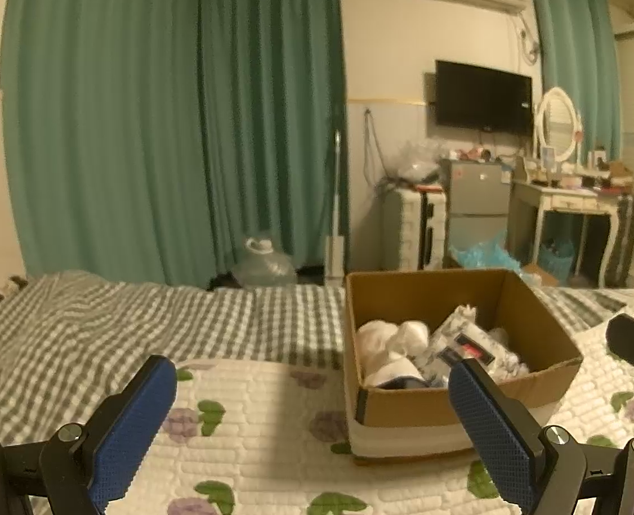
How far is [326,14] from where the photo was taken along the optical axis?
1.81 metres

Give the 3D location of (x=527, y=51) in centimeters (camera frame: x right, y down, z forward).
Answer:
(145.0, -141.9, 175.1)

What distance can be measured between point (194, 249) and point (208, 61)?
3.877 ft

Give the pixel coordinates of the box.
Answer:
(448, 407)

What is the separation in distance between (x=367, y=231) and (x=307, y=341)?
5.901ft

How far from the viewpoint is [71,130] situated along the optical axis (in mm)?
840

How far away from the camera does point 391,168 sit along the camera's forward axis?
2.06 m

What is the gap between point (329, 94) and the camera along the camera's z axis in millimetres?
2007

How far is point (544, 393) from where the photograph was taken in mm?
240

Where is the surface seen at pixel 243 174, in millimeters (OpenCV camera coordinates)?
(-464, -529, 2128)

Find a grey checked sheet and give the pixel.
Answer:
(88,325)

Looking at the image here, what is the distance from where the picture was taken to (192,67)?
69.55 inches

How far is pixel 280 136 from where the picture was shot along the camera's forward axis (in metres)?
2.07

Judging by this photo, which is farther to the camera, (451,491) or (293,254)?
(293,254)

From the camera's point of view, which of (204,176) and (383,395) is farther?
(204,176)

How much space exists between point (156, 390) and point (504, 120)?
2.36m

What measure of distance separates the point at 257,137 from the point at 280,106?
24.1cm

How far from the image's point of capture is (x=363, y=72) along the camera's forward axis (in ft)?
6.23

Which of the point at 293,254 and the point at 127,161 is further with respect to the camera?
the point at 293,254
